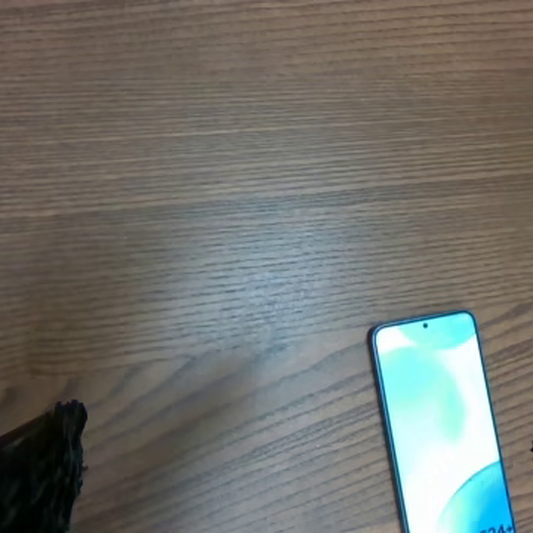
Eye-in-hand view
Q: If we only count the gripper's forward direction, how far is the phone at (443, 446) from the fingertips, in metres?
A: Close to 0.154 m.
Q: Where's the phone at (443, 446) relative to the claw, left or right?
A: Right, that's it.
